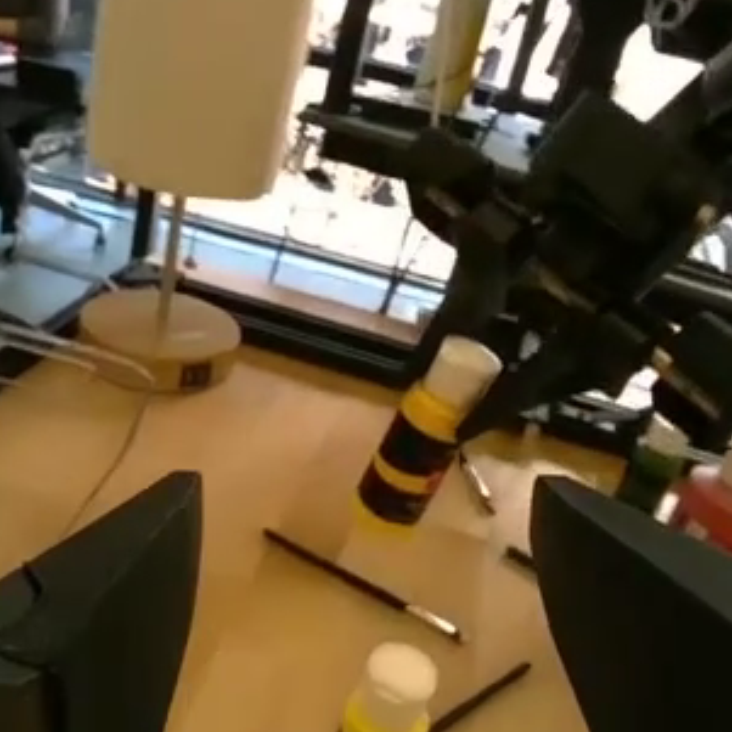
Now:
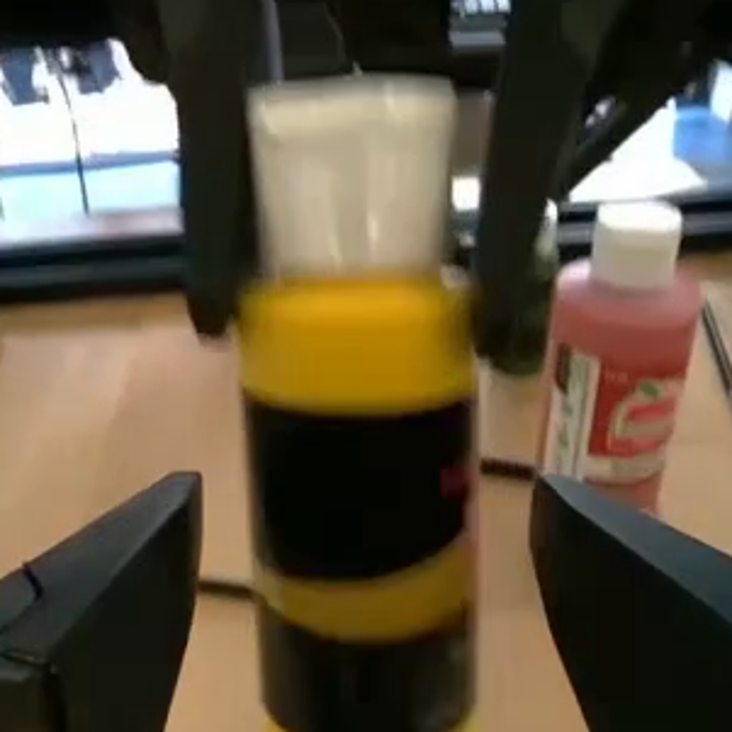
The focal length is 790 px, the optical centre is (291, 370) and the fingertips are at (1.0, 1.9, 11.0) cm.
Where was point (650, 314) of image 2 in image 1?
out of view
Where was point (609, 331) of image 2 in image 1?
[719, 513]
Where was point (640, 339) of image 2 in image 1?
out of view
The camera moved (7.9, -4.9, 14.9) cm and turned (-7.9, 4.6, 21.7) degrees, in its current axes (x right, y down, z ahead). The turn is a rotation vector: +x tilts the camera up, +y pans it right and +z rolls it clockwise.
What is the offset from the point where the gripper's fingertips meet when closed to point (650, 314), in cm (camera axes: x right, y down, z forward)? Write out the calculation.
Same point in image 1: out of view, so can't triangulate
Depth ≈ 26.5 cm
Right of the camera = (x - centre x) · depth / focal length = (650 - 291) · 26.5 / 790 = 12.0 cm
Down from the camera = (y - centre y) · depth / focal length = (314 - 370) · 26.5 / 790 = -1.9 cm
From the fingertips = (right, down, depth) - fingertips = (12.0, -1.9, 26.5) - (1.0, 1.9, 11.0) = (11.0, -3.8, 15.5) cm
Between the fingers? no
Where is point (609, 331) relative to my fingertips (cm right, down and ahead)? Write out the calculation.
Same point in image 1: (719, 513)
Lens distortion: small
Without the rotation = (719, 513) rotated by (7.9, -4.6, -21.7) degrees = (642, 253)
Shift in y = 253 - 331 = -78 px
Pixels from centre = 253 - 370 = -117 px
Depth = (focal length · move down - pixels from centre · move ahead) / shift = (790 · (-4.9) - (-117) · 14.9) / (-78) = (-3871 - (-1743.3)) / (-78) = -2127.7 / (-78) = 27.3 cm
Right of the camera = (x - centre x) · depth / focal length = (609 - 291) · 27.3 / 790 = 11.0 cm
Down from the camera = (y - centre y) · depth / focal length = (331 - 370) · 27.3 / 790 = -1.3 cm
From the fingertips = (right, down, depth) - fingertips = (11.0, -1.3, 27.3) - (1.0, 1.9, 11.0) = (10.0, -3.2, 16.3) cm
Between the fingers? no
